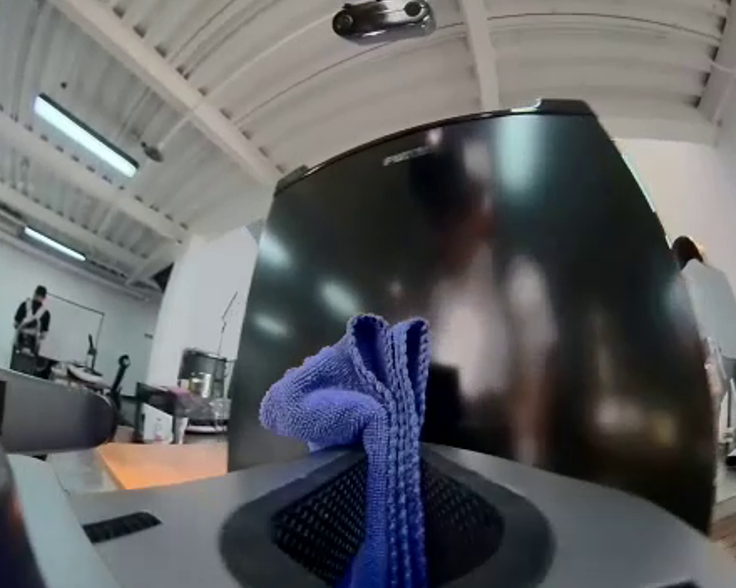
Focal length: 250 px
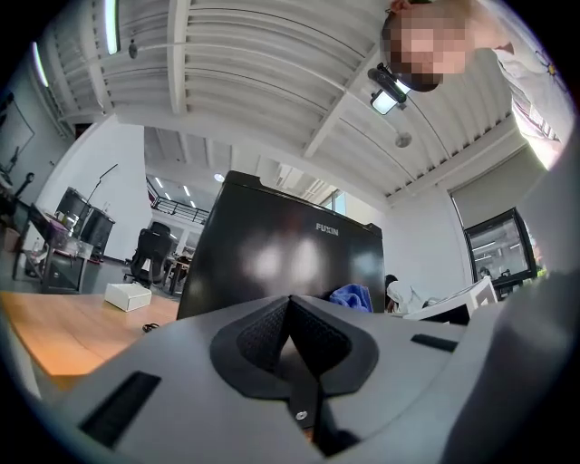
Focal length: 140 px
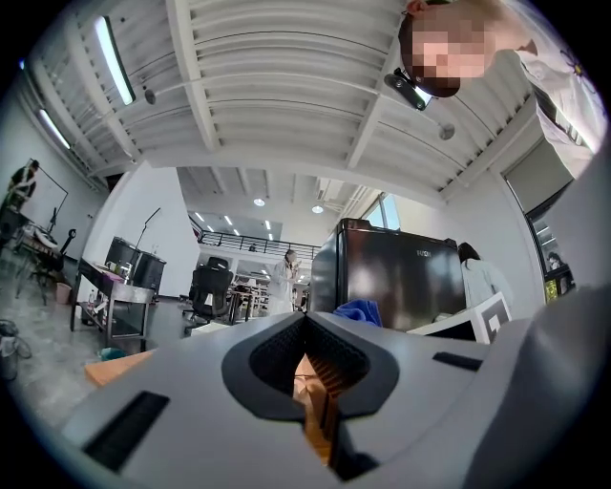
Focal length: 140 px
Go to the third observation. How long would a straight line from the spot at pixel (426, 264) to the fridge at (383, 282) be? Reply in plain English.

Taking depth into account, the spot at pixel (426, 264) and the fridge at (383, 282) are 140 millimeters apart.

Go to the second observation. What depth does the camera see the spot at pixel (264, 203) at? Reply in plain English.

The range from the camera to the spot at pixel (264, 203) is 234 millimeters.

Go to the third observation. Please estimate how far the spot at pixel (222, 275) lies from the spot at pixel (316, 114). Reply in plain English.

The spot at pixel (316, 114) lies at a distance from the spot at pixel (222, 275) of about 2406 millimeters.

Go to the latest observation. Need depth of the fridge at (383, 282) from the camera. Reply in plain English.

Measured from the camera, the fridge at (383, 282) is 265 millimeters away.

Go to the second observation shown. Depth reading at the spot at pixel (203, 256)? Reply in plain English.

From where the picture was taken, the spot at pixel (203, 256) is about 176 millimeters away.

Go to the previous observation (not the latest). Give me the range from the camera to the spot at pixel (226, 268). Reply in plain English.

The z-distance from the camera to the spot at pixel (226, 268) is 182 millimeters.

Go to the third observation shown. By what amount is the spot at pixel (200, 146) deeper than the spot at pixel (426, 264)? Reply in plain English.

The distance from the camera to the spot at pixel (200, 146) exceeds that to the spot at pixel (426, 264) by 1369 millimeters.

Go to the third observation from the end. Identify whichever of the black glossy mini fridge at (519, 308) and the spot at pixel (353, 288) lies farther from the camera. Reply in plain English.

Of the black glossy mini fridge at (519, 308) and the spot at pixel (353, 288), the one with the larger depth is the spot at pixel (353, 288).

